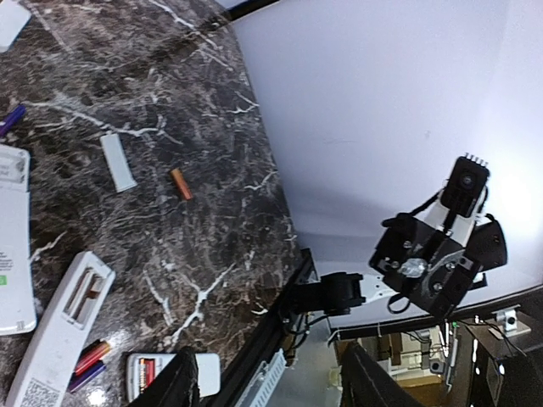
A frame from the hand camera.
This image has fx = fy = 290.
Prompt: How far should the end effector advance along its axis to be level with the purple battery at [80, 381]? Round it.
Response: about 4 cm

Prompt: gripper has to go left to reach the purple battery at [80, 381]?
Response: yes

